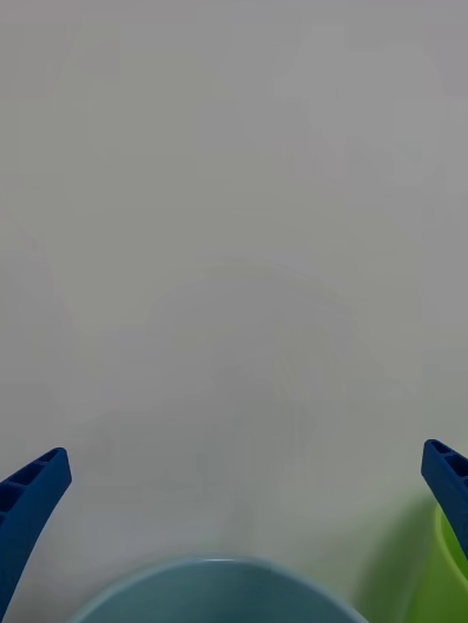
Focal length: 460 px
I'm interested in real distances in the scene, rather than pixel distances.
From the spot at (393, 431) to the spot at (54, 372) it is 21 cm.
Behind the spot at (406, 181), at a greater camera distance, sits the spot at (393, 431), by 6 cm.
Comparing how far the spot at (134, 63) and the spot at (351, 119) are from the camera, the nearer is the spot at (134, 63).
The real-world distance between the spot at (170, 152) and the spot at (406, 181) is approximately 12 cm.
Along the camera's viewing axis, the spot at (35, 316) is 18 cm out.
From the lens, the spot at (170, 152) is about 18 cm away.
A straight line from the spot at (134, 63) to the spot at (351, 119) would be 10 cm long.
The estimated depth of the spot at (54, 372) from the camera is 19 cm.
